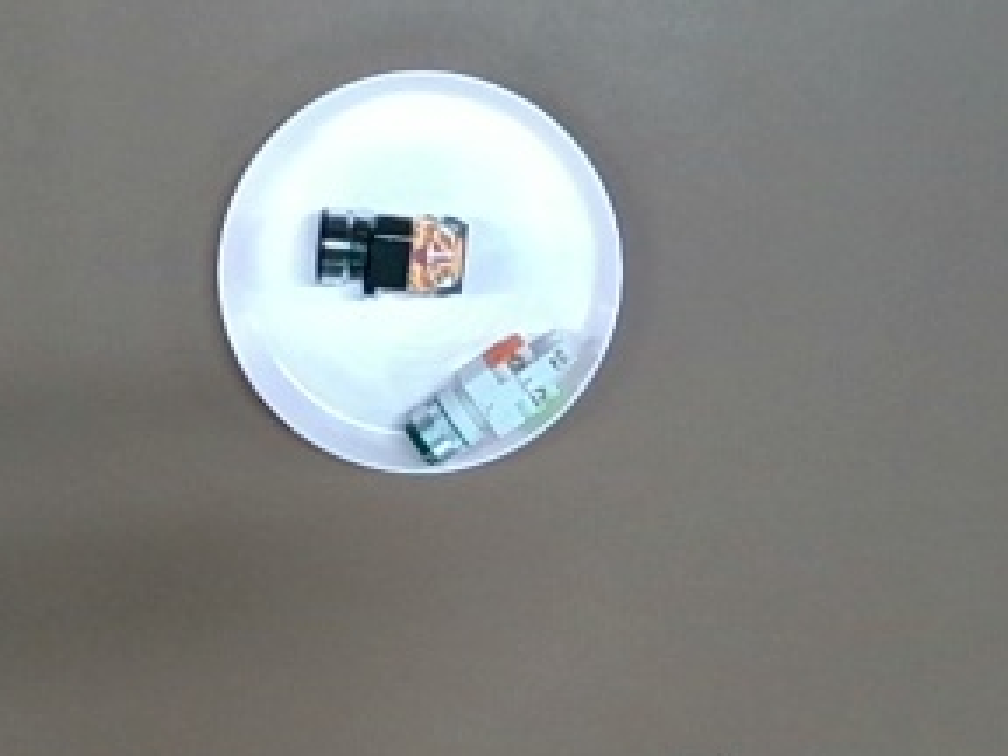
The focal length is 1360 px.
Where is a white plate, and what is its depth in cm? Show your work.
Location: (337, 362)
Opposite edges: (218, 271), (621, 271)
Span in pixels = 621 - 218 = 403 px
True span ≈ 18.5 cm
Distance = focal length * true span / span in pixels = 1360 * 18.5 / 403 = 62.4 cm
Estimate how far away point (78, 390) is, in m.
0.645
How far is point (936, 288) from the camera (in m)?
0.636
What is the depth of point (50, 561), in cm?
65.4
